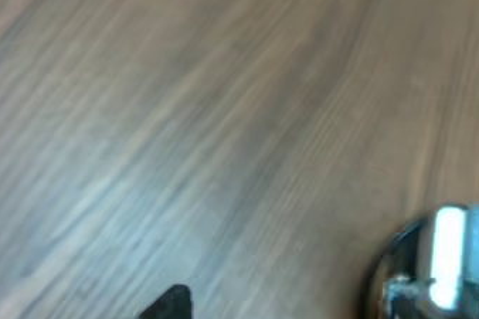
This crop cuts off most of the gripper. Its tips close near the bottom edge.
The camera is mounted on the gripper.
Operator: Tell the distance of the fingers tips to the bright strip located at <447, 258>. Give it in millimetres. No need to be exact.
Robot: 92 mm.
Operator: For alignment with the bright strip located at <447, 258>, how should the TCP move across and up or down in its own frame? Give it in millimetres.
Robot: Right: 57 mm and down: 38 mm.
